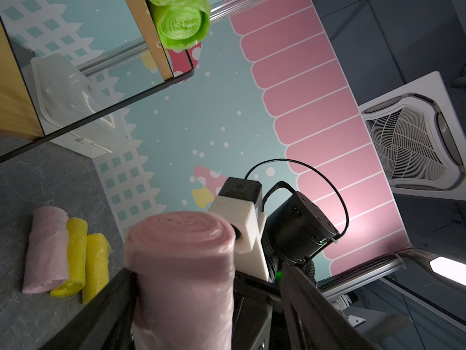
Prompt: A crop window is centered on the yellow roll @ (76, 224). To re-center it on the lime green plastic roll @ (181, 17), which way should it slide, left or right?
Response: Right.

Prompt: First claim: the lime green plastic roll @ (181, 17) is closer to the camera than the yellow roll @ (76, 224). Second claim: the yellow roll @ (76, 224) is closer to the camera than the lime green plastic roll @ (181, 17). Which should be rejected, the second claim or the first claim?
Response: The second claim.

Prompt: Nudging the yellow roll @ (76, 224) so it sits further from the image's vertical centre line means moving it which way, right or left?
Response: Left.

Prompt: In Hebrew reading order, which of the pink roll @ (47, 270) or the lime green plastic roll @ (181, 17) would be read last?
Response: The pink roll.

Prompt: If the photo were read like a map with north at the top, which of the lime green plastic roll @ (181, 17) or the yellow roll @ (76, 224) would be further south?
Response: The yellow roll.

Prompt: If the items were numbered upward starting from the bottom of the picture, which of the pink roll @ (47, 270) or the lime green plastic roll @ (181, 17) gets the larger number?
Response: The lime green plastic roll.

